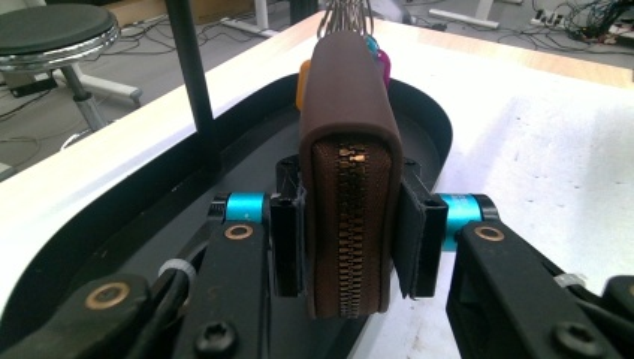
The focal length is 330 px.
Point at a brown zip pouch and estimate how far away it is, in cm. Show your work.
Pixel: (350, 153)
Opposite edges: (301, 174), (399, 174)
Apparent size = 399 − 301 = 98 px
Physical size ≈ 2.6 cm
Depth = focal length × physical size / apparent size = 330 × 2.6 / 98 = 8.8 cm
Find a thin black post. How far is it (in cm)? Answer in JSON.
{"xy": [178, 21], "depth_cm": 16.4}
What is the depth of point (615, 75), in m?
0.369
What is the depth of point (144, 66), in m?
1.704
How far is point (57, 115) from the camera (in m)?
1.418
